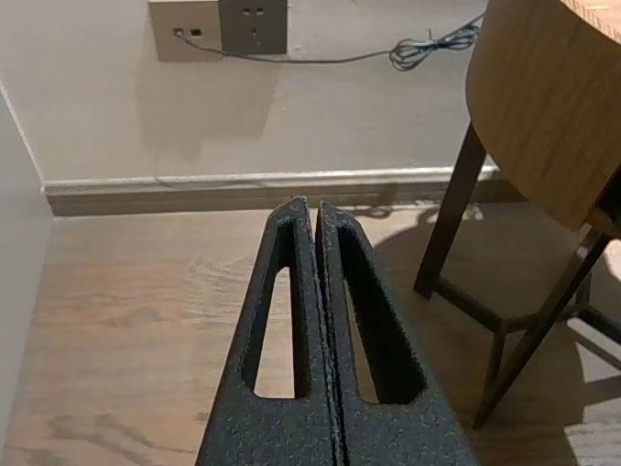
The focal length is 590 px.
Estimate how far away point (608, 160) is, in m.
0.411
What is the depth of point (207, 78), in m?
0.834
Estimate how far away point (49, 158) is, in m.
0.949
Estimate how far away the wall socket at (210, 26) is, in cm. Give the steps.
Actual span ~ 17.3 cm
Edges: (153, 32), (286, 20)
Span in pixels = sqrt((286 - 153)**2 + (32 - 20)**2) = 134 px
Distance from the camera = focal length * actual span / span in pixels = 590 * 17.3 / 134 = 76.2 cm
